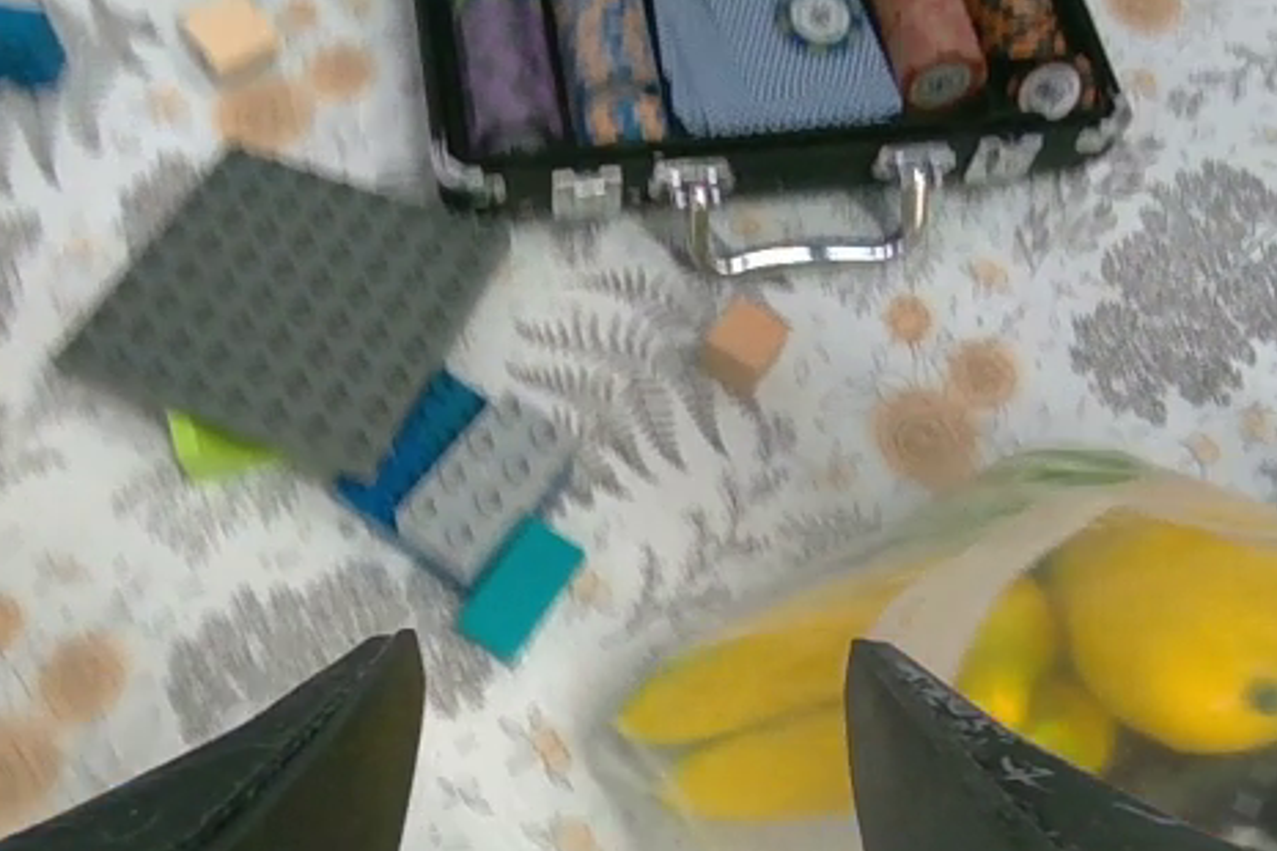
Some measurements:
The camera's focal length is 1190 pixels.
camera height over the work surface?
16.7 in
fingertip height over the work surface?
11.0 in
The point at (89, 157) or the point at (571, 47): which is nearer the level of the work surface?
The point at (89, 157)
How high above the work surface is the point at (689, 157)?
1.5 in
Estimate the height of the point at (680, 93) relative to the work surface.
1.0 in
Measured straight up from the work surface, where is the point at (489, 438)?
1.6 in
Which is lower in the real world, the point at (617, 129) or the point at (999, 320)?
The point at (999, 320)
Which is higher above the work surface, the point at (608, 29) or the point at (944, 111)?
The point at (608, 29)
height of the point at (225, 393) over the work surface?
1.4 in
